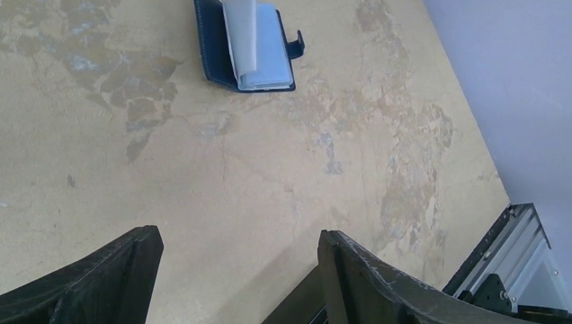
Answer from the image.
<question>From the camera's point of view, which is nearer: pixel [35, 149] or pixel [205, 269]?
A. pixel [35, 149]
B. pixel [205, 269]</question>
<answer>A</answer>
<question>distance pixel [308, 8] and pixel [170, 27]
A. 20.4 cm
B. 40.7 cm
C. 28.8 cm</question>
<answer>A</answer>
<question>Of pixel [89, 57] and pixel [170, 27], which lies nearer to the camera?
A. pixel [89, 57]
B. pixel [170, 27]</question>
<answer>A</answer>
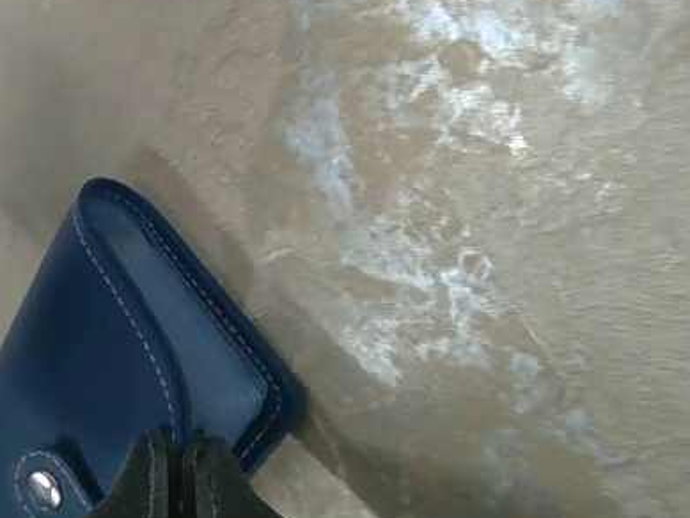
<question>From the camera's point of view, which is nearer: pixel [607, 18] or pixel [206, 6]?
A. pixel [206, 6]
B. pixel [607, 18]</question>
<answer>B</answer>
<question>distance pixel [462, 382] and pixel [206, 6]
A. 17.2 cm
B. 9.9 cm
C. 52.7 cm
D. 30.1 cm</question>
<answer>B</answer>
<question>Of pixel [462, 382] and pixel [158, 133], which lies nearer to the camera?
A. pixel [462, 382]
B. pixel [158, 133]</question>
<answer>A</answer>
